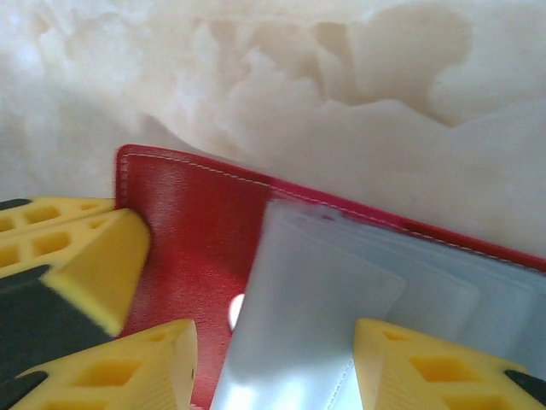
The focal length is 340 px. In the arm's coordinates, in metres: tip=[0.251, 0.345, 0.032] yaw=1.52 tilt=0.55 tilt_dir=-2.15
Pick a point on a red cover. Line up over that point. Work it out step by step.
Red cover: at (201, 205)
Where the gripper would land: (296, 312)
Offset right in the picture: about -0.036 m
Offset up in the picture: about 0.031 m
Picture right, in the arm's axes = (cos(yaw), sin(yaw)) = (cos(1.52), sin(1.52)) = (0.051, 0.999)
Picture up, in the arm's axes = (-sin(yaw), cos(yaw)) = (-0.999, 0.051)
Move = offset right * picture right + offset up * picture up = -0.036 * (0.051, 0.999) + 0.031 * (-0.999, 0.051) = (-0.033, -0.034) m
New position = tip + move = (0.251, 0.345) + (-0.033, -0.034) = (0.218, 0.311) m
Distance to move = sqrt((-0.033)^2 + (-0.034)^2) = 0.047 m
Lined up before moving (within 0.02 m)? 0.047 >= 0.02, so no
